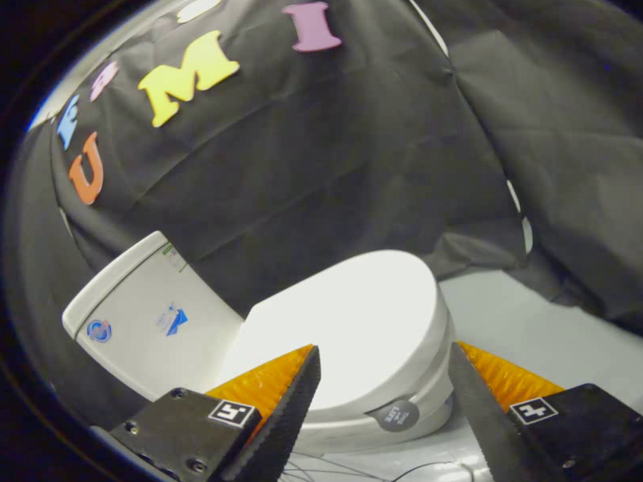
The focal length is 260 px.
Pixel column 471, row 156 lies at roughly 70 cm from the camera.
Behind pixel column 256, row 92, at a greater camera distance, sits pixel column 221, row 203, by 22 cm.
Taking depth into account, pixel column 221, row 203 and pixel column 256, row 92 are 49 cm apart.
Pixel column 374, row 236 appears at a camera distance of 103 cm.
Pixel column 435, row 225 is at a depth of 95 cm.
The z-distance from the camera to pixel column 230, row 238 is 103 cm.
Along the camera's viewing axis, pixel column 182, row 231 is 99 cm out.
